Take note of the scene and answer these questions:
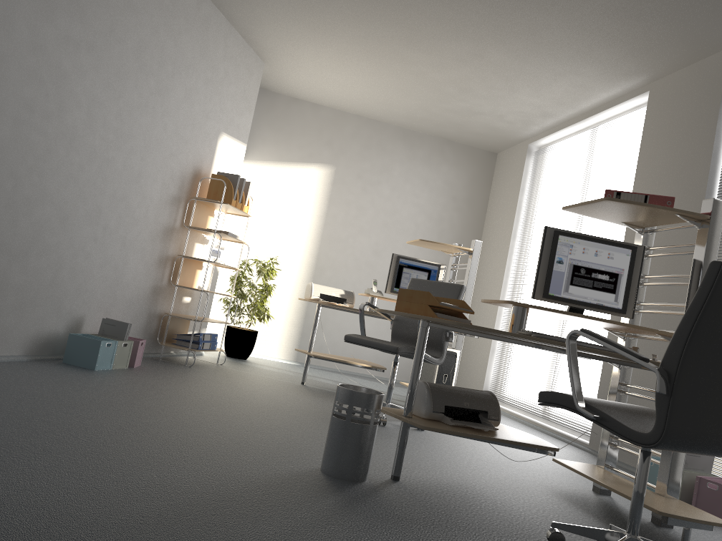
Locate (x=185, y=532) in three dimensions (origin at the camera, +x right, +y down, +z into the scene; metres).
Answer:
(-0.48, 0.72, 1.75)

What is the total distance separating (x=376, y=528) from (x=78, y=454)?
1.08 m

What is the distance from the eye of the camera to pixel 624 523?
2.86m

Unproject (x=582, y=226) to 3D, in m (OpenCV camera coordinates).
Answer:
(2.03, -0.40, 5.83)

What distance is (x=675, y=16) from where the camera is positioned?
4139mm

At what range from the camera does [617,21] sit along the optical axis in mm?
4339

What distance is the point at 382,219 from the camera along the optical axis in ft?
24.6

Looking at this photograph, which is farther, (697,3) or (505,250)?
(505,250)

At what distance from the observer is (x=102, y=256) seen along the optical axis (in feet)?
14.7

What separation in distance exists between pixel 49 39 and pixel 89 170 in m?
0.85

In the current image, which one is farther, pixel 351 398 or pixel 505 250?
pixel 505 250

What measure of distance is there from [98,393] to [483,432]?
202 centimetres

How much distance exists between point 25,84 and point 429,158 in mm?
4925

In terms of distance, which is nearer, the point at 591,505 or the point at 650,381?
the point at 591,505

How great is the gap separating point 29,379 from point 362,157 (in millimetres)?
4859

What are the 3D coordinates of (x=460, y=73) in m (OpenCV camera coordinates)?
(0.89, -1.77, 5.70)

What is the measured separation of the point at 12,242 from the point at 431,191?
16.3 feet

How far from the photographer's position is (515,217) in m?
7.03

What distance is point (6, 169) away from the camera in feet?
11.6

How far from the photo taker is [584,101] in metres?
5.79

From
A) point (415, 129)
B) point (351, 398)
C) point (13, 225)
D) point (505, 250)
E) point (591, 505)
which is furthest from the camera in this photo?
point (415, 129)

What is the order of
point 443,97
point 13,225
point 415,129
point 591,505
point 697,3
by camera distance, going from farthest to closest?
1. point 415,129
2. point 443,97
3. point 697,3
4. point 13,225
5. point 591,505

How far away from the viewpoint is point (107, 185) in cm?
440
